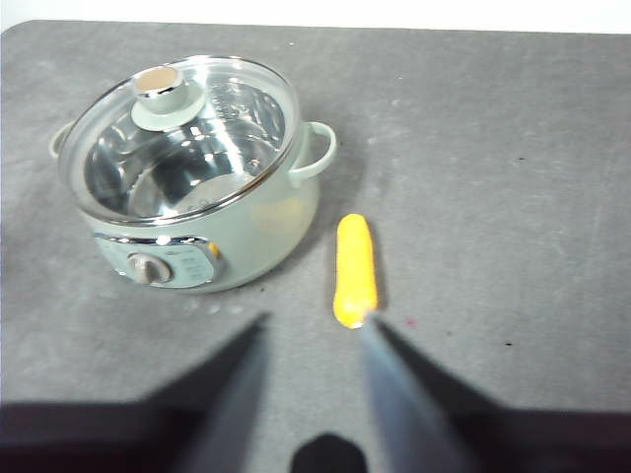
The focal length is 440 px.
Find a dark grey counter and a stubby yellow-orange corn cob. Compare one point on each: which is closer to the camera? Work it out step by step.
Dark grey counter: pixel (514, 149), depth ≈ 55.0 cm
Stubby yellow-orange corn cob: pixel (356, 268), depth ≈ 43.6 cm
Comparison: 43.6 < 55.0
Closer: stubby yellow-orange corn cob
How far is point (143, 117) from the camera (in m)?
0.404
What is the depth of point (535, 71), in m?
0.632
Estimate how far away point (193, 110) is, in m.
0.403
